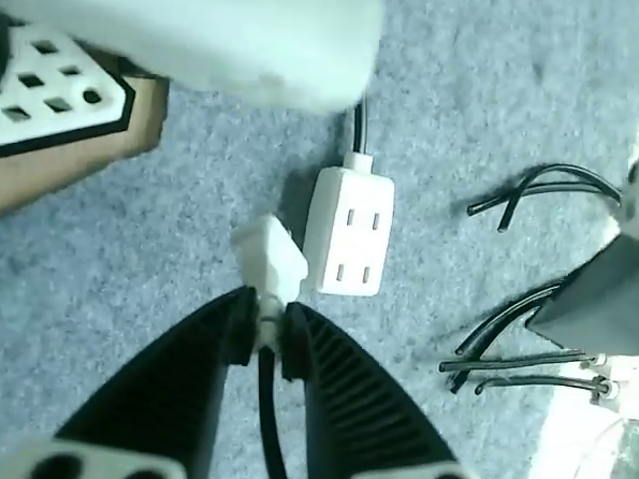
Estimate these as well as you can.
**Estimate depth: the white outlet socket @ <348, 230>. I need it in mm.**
About 179 millimeters.

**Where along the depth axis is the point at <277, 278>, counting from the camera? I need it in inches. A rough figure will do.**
About 6 inches from the camera.

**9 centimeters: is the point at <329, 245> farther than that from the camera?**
Yes.

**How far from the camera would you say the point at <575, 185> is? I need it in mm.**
About 210 millimeters from the camera.

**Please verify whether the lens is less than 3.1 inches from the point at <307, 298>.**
No.

